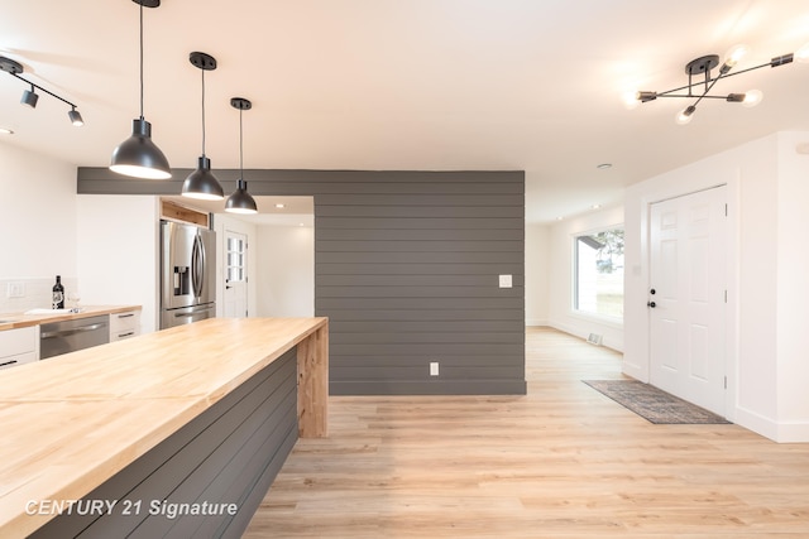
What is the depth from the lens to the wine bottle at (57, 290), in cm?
340.6
